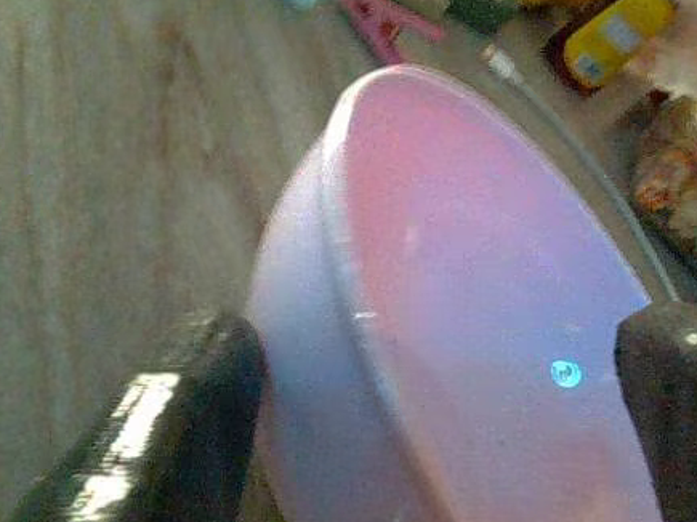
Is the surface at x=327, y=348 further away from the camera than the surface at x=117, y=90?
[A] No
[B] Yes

[A]

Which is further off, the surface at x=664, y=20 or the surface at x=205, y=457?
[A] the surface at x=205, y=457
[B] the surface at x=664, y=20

[B]

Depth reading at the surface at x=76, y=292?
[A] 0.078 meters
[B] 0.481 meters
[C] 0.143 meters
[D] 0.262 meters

[C]

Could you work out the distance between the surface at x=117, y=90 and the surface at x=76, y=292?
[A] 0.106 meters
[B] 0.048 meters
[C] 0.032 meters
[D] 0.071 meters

[D]

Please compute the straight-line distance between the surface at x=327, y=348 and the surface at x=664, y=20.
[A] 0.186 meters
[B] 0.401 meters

[B]

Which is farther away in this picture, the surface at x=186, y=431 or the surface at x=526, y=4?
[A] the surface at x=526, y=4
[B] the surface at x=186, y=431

[A]

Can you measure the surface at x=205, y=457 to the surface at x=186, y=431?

0.007 meters

